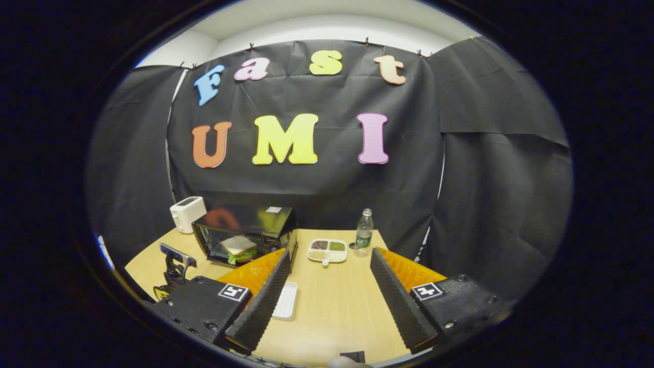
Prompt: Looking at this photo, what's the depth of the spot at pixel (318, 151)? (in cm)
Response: 79.7

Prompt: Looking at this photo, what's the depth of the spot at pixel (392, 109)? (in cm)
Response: 72.7

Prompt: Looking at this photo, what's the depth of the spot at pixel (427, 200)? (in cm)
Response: 83.7

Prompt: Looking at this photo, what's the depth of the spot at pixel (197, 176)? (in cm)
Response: 79.0

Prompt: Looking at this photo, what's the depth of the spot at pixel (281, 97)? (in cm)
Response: 72.7

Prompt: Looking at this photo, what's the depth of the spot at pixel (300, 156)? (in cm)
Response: 80.2

